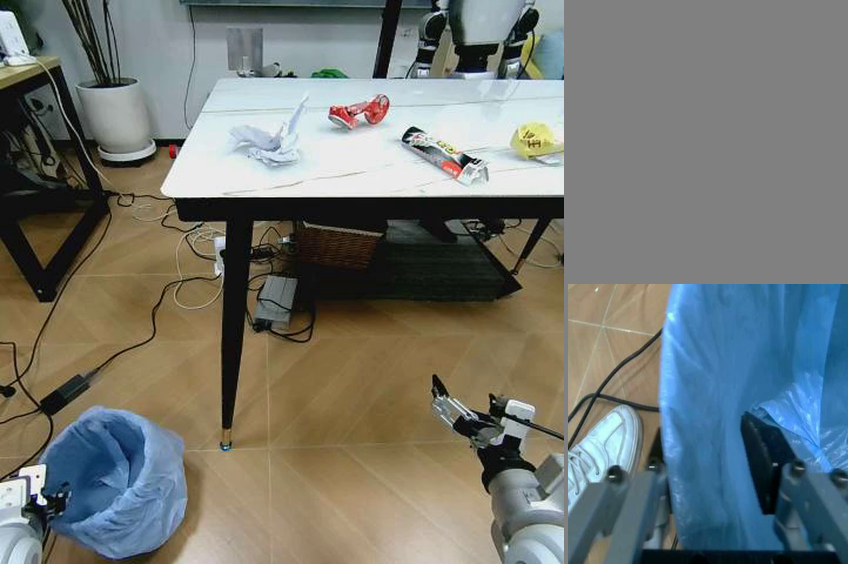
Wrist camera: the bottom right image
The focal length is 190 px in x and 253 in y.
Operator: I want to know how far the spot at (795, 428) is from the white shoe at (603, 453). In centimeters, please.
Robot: about 28.0 cm
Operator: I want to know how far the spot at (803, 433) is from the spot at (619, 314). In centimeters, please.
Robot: about 39.5 cm
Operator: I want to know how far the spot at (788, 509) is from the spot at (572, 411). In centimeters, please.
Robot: about 41.6 cm
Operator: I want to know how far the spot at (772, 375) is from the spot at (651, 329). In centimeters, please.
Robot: about 26.3 cm
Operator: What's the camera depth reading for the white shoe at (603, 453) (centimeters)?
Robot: about 28.9 cm
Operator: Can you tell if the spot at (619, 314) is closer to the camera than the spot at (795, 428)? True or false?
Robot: false
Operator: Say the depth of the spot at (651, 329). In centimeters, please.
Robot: about 37.5 cm
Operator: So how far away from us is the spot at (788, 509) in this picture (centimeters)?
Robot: about 9.1 cm
